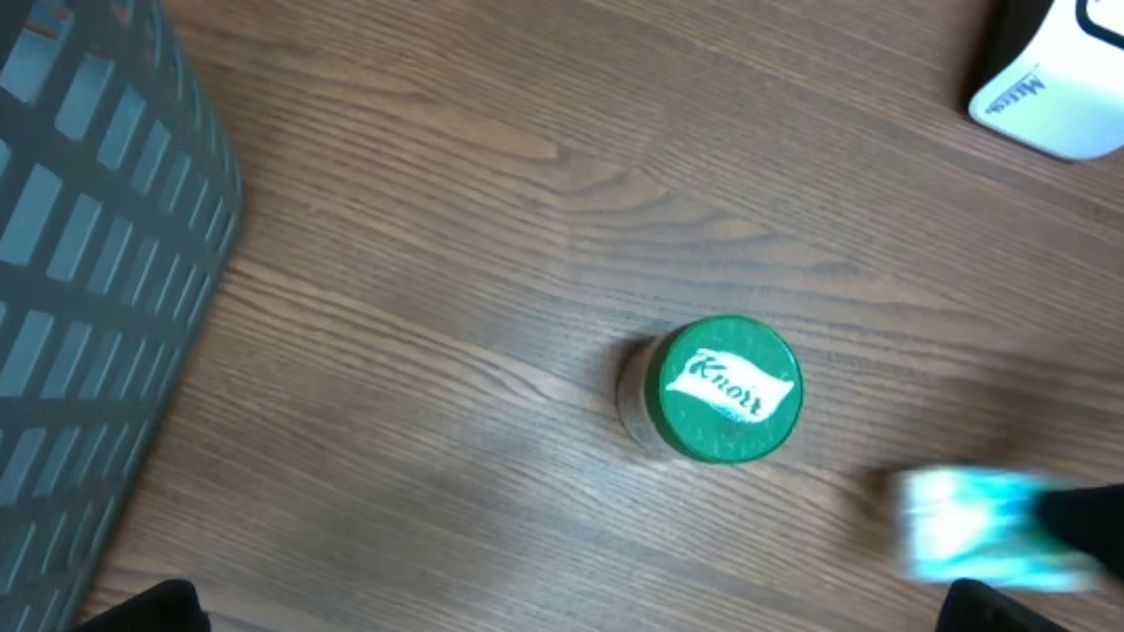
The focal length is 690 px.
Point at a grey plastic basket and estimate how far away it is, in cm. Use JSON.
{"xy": [53, 177], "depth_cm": 17.9}
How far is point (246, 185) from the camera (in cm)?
36.7
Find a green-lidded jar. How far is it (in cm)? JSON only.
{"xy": [711, 397], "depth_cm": 29.4}
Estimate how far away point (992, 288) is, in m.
0.403
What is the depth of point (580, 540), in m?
0.369
